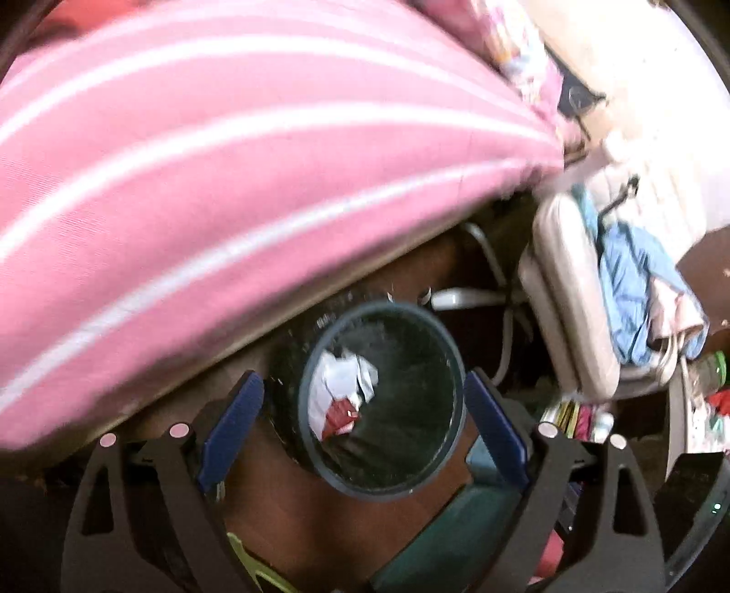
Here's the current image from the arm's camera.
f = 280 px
**Could you work out the distance between the spot at pixel (216, 105) and the spot at pixel (456, 92)?
[A] 26.0 cm
[B] 18.0 cm**
[A] 26.0 cm

**What's the range from the camera to the spot at pixel (172, 287)?
[A] 11.2 cm
[B] 7.0 cm
[C] 2.8 cm
[D] 4.4 cm**
[A] 11.2 cm

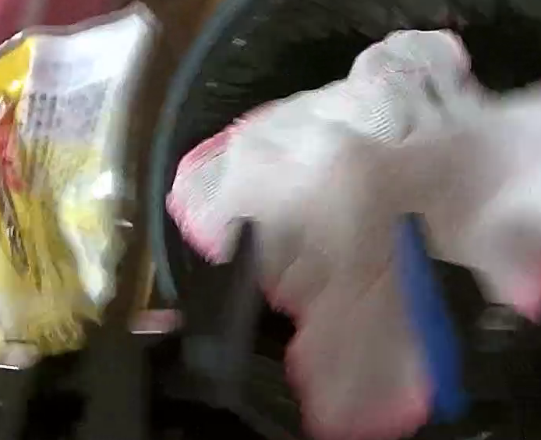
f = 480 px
**Could you work out the distance between the spot at pixel (222, 384) and the spot at pixel (176, 34)?
[A] 14.2 cm
[B] 28.7 cm**
[B] 28.7 cm

**What's the range from the camera to the spot at pixel (540, 27)?
[A] 9.9 cm
[B] 19.8 cm**
[B] 19.8 cm

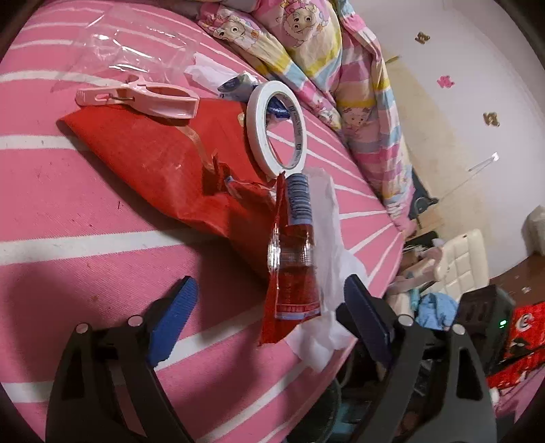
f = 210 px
**Could you work out the distance between the spot at pixel (399, 307) and the spot at pixel (132, 323)?
[A] 22.6 cm
[B] 42.6 cm
[C] 80.3 cm
[D] 151.2 cm**
[C] 80.3 cm

**What's the range from the camera to the spot at pixel (399, 307)?
[A] 106.1 cm
[B] 184.5 cm
[C] 61.1 cm
[D] 320.5 cm**
[C] 61.1 cm

